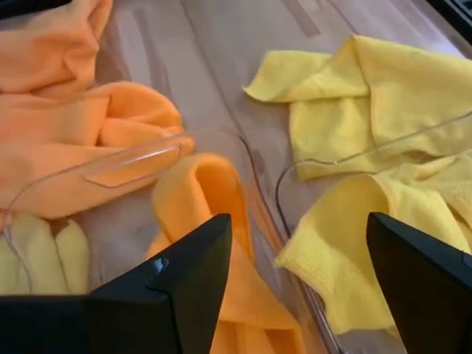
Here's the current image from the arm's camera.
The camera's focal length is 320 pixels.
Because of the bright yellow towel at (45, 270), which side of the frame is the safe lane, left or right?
right
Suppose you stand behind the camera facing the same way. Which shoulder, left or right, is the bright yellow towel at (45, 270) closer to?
left
